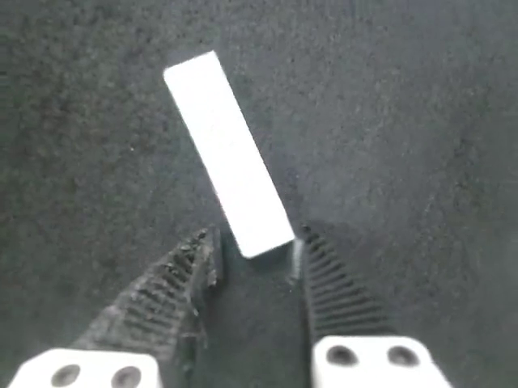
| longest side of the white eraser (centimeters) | 7.5 |
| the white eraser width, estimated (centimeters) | 2.1 |
